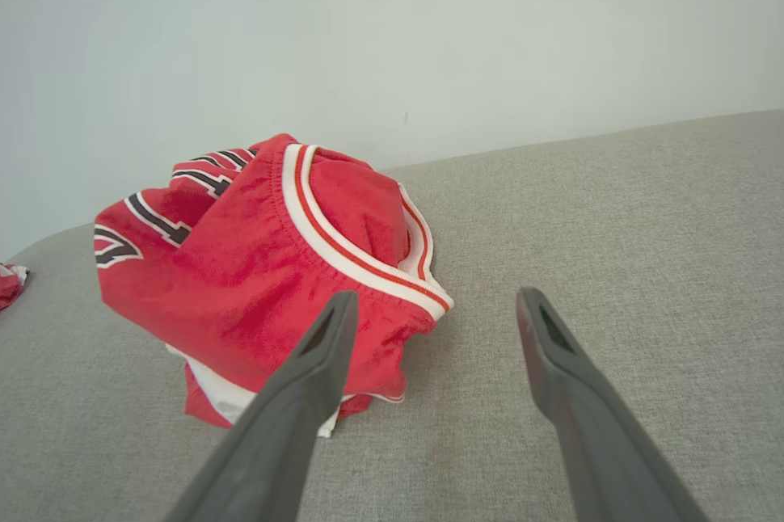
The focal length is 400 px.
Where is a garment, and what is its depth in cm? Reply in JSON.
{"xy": [256, 270], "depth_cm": 19.8}
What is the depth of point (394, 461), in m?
0.20
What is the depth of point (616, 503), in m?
0.06
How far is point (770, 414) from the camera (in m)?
0.18
